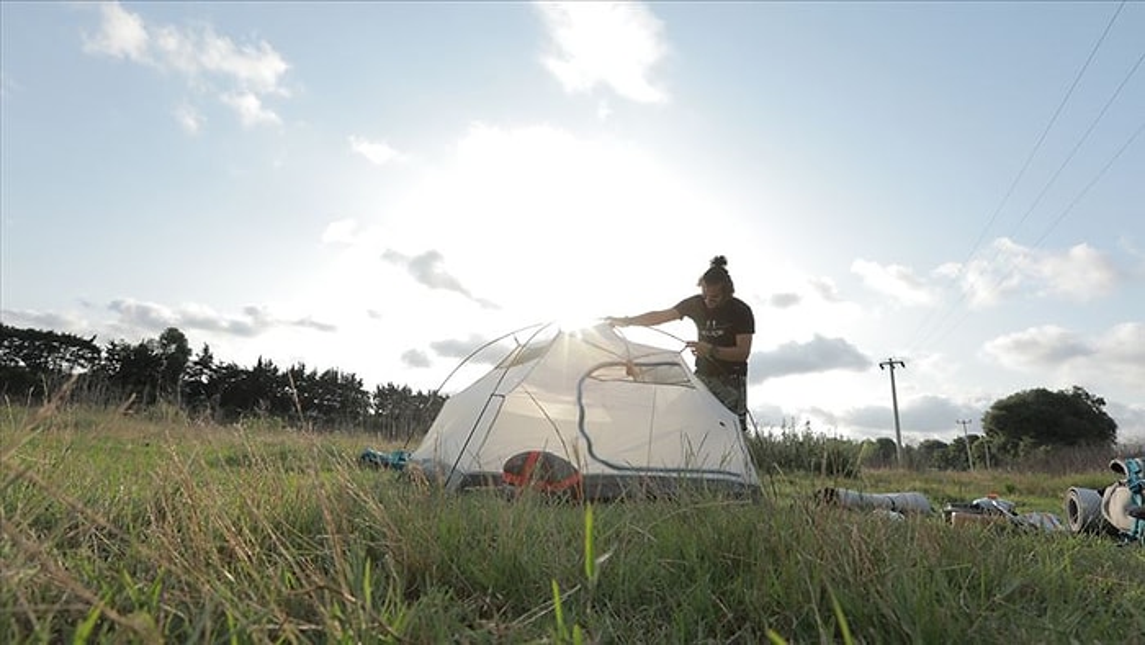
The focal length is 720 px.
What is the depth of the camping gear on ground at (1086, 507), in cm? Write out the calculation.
Opposite edges: (1083, 487), (1083, 533)
True span ≈ 26.2 cm
Span in the image = 533 − 487 = 46 px
Depth = focal length × true span / span in the image = 720 × 26.2 / 46 = 410.1 cm
